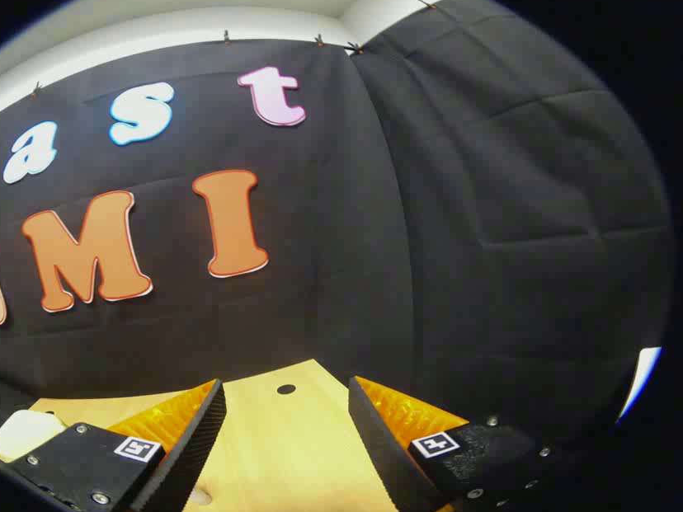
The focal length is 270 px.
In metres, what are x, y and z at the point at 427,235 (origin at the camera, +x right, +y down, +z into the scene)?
(0.229, -0.061, 0.671)

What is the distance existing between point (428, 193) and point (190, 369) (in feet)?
2.758

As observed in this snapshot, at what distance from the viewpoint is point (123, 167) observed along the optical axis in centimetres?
45.0

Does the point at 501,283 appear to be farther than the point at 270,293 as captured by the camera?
No

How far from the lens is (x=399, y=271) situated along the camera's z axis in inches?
28.04

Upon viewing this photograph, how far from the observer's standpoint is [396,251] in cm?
71.0

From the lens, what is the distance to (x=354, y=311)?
790mm

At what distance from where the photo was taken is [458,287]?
63.0 centimetres

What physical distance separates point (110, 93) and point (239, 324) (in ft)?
2.868

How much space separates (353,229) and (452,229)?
0.280m

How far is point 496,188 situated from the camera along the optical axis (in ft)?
1.711

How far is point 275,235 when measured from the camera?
69.7cm

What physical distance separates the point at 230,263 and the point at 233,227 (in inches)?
4.12

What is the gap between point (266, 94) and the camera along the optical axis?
25.56 inches

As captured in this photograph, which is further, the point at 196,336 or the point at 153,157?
the point at 196,336

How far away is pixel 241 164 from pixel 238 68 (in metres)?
0.406

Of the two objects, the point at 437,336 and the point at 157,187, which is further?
the point at 437,336

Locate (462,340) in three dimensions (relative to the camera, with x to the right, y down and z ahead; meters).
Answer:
(0.339, 0.244, 0.630)

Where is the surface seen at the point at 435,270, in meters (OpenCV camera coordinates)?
(0.251, 0.039, 0.667)

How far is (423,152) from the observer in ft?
2.062

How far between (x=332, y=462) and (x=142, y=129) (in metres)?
0.951
